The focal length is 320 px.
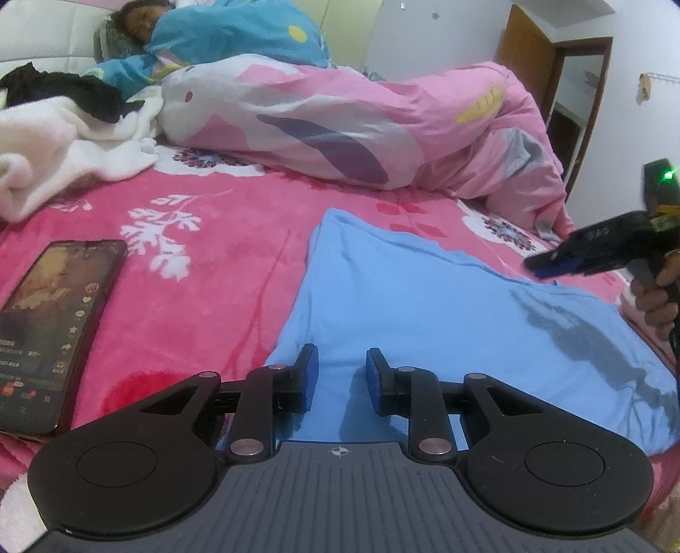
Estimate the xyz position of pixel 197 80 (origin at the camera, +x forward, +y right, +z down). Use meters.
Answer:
(0.433, -0.249, -0.345)

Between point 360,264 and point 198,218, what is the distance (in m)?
0.154

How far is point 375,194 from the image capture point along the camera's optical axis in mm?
520

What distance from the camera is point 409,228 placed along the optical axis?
1.398ft

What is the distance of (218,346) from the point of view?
0.148 metres

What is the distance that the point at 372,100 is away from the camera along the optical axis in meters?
0.429

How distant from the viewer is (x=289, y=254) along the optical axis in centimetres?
24.8

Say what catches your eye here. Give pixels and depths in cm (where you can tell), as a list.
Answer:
- blue shirt (425, 306): 23.2 cm
- phone (55, 323)
- pink bed (221, 272): 20.1 cm

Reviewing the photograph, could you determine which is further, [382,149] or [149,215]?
[382,149]

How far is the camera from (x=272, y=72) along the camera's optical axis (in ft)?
1.424

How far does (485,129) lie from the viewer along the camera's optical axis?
0.597 meters

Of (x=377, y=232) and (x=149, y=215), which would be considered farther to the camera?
(x=377, y=232)

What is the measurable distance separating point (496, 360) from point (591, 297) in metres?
0.297

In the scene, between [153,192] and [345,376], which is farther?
[153,192]

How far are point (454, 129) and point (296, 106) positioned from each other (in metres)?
0.273

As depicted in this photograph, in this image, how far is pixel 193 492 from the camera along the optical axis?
0.144ft

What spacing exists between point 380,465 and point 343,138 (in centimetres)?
46.6

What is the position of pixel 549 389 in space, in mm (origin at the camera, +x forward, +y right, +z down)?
(174, 142, 74)
